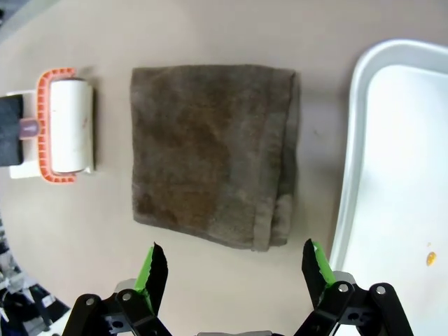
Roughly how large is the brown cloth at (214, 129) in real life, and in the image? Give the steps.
Real size ~ 16.0 cm
Edges: (214, 66), (214, 241)
Size in pixels = 241 - 66 = 175 px
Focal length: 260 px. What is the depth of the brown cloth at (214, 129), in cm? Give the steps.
Distance = focal length * real size / size in pixels = 260 * 16.0 / 175 = 23.8 cm
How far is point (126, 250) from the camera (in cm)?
30.9
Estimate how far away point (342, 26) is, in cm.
17.2
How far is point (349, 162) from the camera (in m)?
0.168
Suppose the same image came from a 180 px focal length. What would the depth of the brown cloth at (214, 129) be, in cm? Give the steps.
Distance = focal length * real size / size in pixels = 180 * 16.0 / 175 = 16.5 cm
